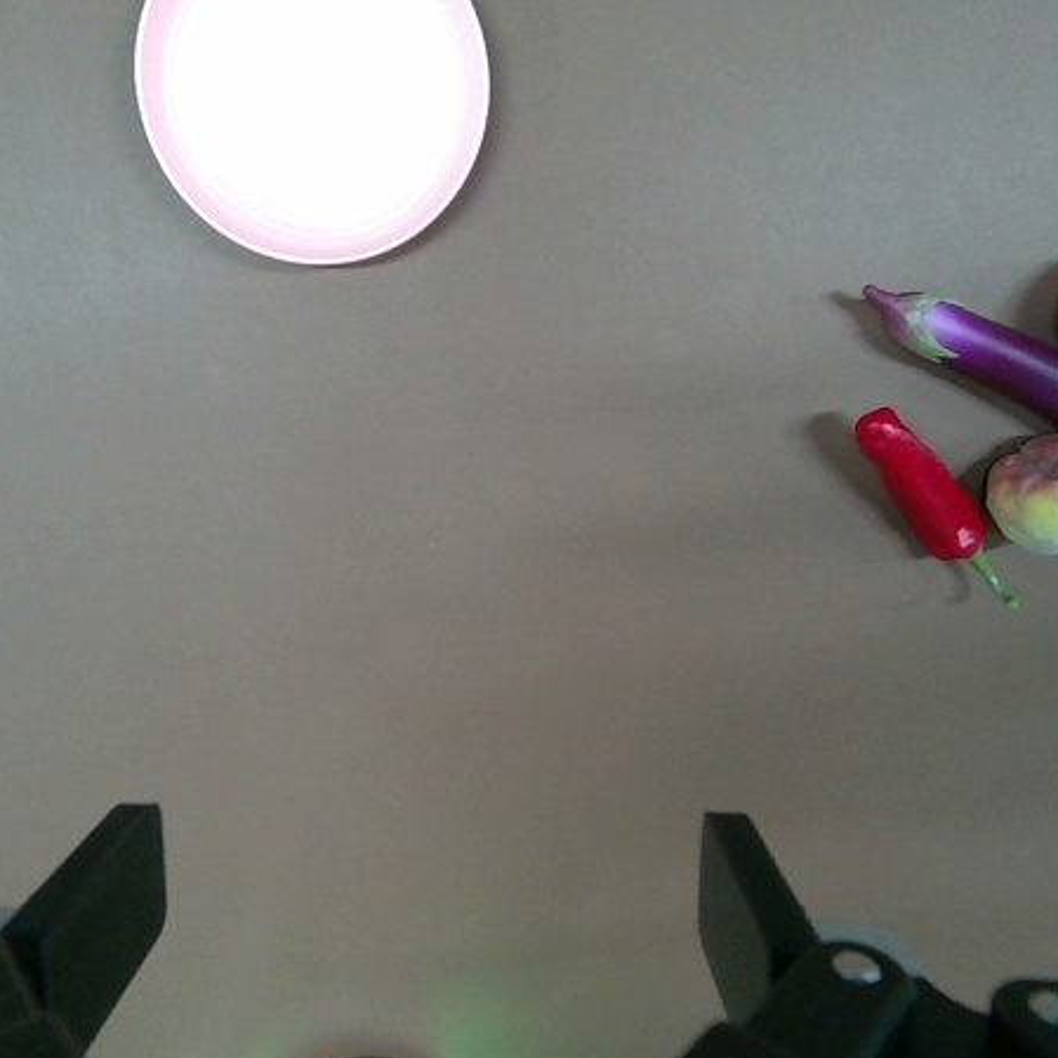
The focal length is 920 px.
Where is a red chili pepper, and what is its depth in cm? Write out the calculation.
Pixel: (941, 510)
Opposite edges: (913, 529), (967, 491)
Size in the image = sqrt((967 - 913)^2 + (529 - 491)^2) = 66 px
Physical size: about 4.1 cm
Distance from the camera = focal length * physical size / size in the image = 920 * 4.1 / 66 = 57.2 cm
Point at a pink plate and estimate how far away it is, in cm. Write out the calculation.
Pixel: (312, 74)
Opposite edges: (140, 103), (486, 103)
Size in the image = 486 - 140 = 346 px
Physical size: about 19.4 cm
Distance from the camera = focal length * physical size / size in the image = 920 * 19.4 / 346 = 51.6 cm
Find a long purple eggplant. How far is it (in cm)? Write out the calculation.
Pixel: (931, 326)
Opposite edges: (1007, 394), (1038, 341)
Size in the image = sqrt((1038 - 1007)^2 + (394 - 341)^2) = 61 px
Physical size: about 3.7 cm
Distance from the camera = focal length * physical size / size in the image = 920 * 3.7 / 61 = 55.8 cm
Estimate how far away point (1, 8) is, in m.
0.514
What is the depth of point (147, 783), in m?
0.630
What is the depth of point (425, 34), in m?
0.527
